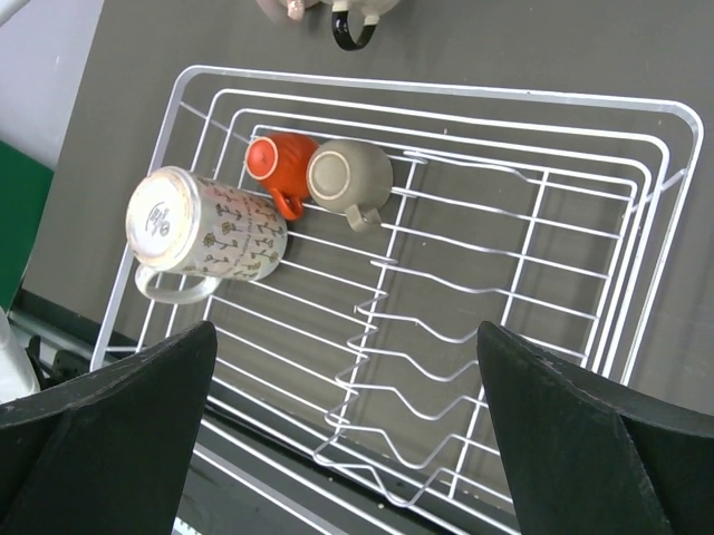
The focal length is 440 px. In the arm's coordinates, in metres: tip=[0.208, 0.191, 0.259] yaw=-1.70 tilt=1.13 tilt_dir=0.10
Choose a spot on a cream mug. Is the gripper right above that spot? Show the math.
Cream mug: at (194, 225)
Where the gripper would land: (471, 349)
Error right in the picture ≈ -0.181 m
Error up in the picture ≈ 0.090 m
Picture right, in the arm's axes = (cos(yaw), sin(yaw)) = (cos(-1.70), sin(-1.70)) = (-0.129, -0.992)
Picture up, in the arm's axes = (-sin(yaw), cos(yaw)) = (0.992, -0.129)
Move = error right × picture right + error up × picture up = -0.181 × (-0.129, -0.992) + 0.090 × (0.992, -0.129) = (0.113, 0.168) m
Goal = tip + move = (0.208, 0.191) + (0.113, 0.168) = (0.321, 0.359) m
Distance to move = √(0.113² + 0.168²) = 0.202 m
Lined up (within 0.02 m)? 0.202 ≥ 0.02, so no
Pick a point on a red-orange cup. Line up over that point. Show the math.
Red-orange cup: at (279, 156)
Where the gripper would land: (471, 349)
Error right in the picture ≈ -0.141 m
Error up in the picture ≈ 0.163 m
Picture right, in the arm's axes = (cos(yaw), sin(yaw)) = (cos(-1.70), sin(-1.70)) = (-0.129, -0.992)
Picture up, in the arm's axes = (-sin(yaw), cos(yaw)) = (0.992, -0.129)
Move = error right × picture right + error up × picture up = -0.141 × (-0.129, -0.992) + 0.163 × (0.992, -0.129) = (0.180, 0.119) m
Goal = tip + move = (0.208, 0.191) + (0.180, 0.119) = (0.388, 0.310) m
Distance to move = √(0.180² + 0.119²) = 0.216 m
Already lined up (within 0.02 m)? 0.216 ≥ 0.02, so no
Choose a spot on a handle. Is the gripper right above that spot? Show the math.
Handle: at (194, 294)
Where the gripper would land: (471, 349)
Error right in the picture ≈ -0.261 m
Error up in the picture ≈ 0.053 m
Picture right, in the arm's axes = (cos(yaw), sin(yaw)) = (cos(-1.70), sin(-1.70)) = (-0.129, -0.992)
Picture up, in the arm's axes = (-sin(yaw), cos(yaw)) = (0.992, -0.129)
Move = error right × picture right + error up × picture up = -0.261 × (-0.129, -0.992) + 0.053 × (0.992, -0.129) = (0.086, 0.252) m
Goal = tip + move = (0.208, 0.191) + (0.086, 0.252) = (0.294, 0.443) m
Distance to move = √(0.086² + 0.252²) = 0.266 m
Lined up (within 0.02 m)? 0.266 ≥ 0.02, so no
